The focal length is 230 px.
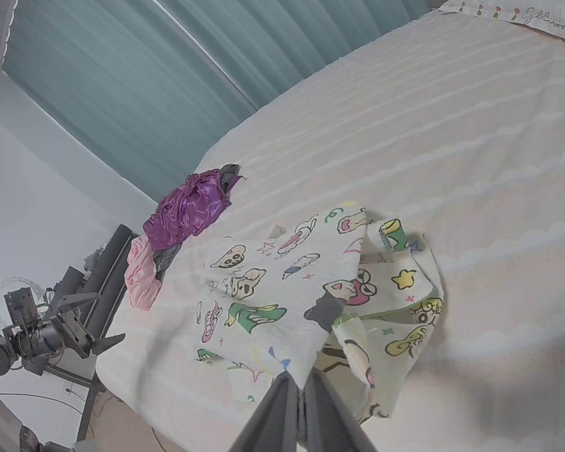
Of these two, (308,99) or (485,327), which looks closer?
(485,327)

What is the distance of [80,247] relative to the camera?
193.0 cm

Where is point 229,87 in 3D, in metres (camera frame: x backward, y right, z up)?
(-1.492, -0.371, 0.965)

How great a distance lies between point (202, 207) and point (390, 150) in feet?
1.62

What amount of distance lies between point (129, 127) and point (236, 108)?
3.391 ft

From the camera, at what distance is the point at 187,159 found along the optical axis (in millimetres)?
2016

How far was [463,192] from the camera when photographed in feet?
0.67

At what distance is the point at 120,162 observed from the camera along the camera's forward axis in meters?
2.11

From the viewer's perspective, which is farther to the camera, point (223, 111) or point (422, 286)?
point (223, 111)

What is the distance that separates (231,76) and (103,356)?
1700 millimetres

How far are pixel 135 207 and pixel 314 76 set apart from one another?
2.23m

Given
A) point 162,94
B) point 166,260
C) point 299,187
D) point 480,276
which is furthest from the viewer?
point 162,94

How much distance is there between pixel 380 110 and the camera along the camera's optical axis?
416 millimetres

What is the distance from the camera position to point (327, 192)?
0.36m

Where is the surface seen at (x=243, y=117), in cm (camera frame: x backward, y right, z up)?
(-165.0, -28.7, 80.3)

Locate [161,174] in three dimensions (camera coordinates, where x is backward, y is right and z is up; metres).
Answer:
(-2.192, -1.208, 0.528)

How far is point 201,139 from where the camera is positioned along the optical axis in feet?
6.01

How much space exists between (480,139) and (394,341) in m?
0.27

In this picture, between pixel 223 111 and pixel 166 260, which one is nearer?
pixel 166 260

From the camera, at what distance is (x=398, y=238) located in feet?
0.58

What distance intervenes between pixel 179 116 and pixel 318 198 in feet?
5.88

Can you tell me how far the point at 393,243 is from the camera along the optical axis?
0.18 m

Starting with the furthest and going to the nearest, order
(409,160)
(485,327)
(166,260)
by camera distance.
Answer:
(166,260) > (409,160) > (485,327)
